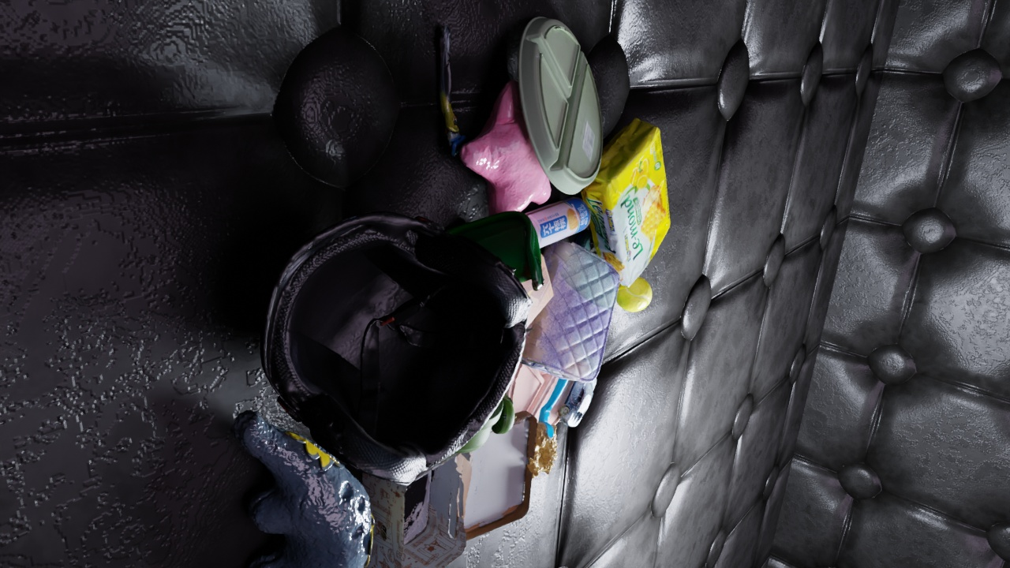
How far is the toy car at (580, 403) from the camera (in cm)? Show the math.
Edge pixels: (593, 379), (571, 427)
True size ~ 8.9 cm
Size in pixels = sqrt((593 - 571)**2 + (427 - 379)**2) = 53 px
Focal length ~ 720 px
Distance = focal length * true size / size in pixels = 720 * 8.9 / 53 = 120.9 cm
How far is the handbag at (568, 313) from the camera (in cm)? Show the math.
Edge pixels: (586, 249), (558, 377)
True size ~ 19.6 cm
Size in pixels = sqrt((586 - 558)**2 + (377 - 249)**2) = 131 px
Distance = focal length * true size / size in pixels = 720 * 19.6 / 131 = 107.7 cm
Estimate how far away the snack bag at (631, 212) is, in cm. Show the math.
Edge pixels: (619, 132), (638, 278)
True size ~ 23.1 cm
Size in pixels = sqrt((638 - 619)**2 + (278 - 132)**2) = 147 px
Distance = focal length * true size / size in pixels = 720 * 23.1 / 147 = 113.1 cm
